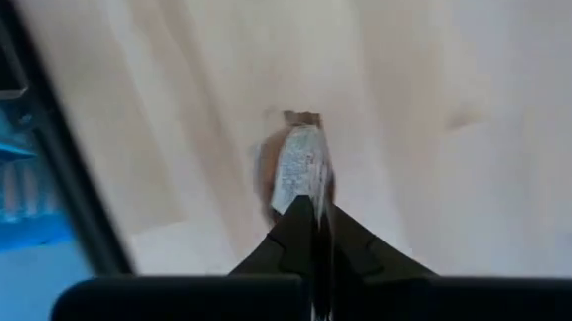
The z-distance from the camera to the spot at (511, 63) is 20.3 centimetres.
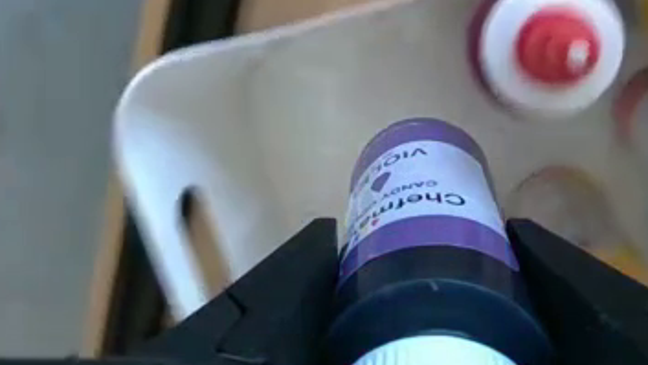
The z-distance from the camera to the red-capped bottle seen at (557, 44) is 13.5 centimetres.
